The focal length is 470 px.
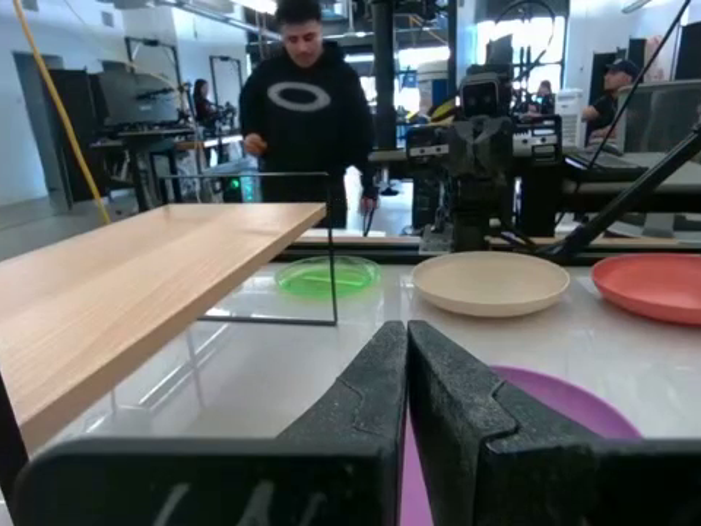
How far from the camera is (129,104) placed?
3.981m

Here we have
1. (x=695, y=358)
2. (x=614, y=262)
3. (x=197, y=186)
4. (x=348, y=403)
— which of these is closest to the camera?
(x=348, y=403)

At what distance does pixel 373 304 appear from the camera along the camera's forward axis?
2.027ft

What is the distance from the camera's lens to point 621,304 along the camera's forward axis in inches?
21.06

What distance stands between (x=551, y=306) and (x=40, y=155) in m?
5.979

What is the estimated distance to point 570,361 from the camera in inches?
17.80

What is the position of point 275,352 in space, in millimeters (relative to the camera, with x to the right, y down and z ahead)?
(-81, 97, 512)

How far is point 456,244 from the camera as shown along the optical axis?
75.9 centimetres

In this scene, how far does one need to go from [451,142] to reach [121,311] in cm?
42.8

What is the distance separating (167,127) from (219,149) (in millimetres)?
680

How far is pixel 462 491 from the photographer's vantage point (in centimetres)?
6.8

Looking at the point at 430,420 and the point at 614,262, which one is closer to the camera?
the point at 430,420

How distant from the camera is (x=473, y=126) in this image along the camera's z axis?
557 millimetres

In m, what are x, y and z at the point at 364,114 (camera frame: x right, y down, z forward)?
(0.041, -0.427, 1.366)

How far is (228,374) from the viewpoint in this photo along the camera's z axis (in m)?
0.477

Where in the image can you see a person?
[307,108]

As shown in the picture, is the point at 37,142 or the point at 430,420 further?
the point at 37,142

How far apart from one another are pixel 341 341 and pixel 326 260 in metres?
0.269
